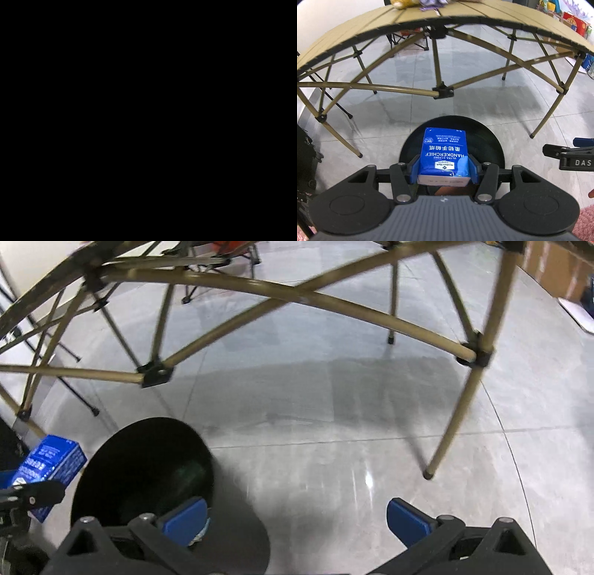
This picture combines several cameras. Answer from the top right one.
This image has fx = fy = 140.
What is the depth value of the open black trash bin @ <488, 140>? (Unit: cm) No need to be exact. 30 cm
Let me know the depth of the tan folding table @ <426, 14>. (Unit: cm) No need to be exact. 14 cm
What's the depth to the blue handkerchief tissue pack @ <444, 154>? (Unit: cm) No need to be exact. 14 cm
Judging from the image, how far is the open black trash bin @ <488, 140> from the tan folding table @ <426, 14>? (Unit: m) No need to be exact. 0.27 m
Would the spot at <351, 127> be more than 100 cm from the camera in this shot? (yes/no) no
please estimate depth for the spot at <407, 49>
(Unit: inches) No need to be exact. 43 in
